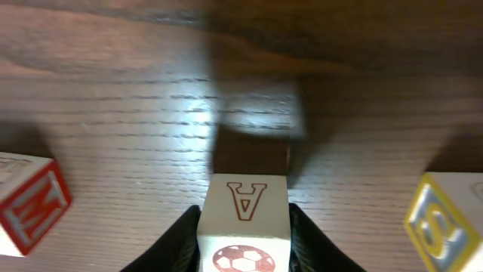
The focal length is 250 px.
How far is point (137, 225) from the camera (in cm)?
12.8
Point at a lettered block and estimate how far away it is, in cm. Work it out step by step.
Position in the image: (244, 225)
Edges: (198, 222), (289, 222)
Span in the image = 289 - 198 = 91 px
Physical span ≈ 3.0 cm
Distance = focal length * physical span / span in the image = 250 * 3.0 / 91 = 8.2 cm
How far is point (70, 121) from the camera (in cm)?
9.8
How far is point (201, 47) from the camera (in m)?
0.077
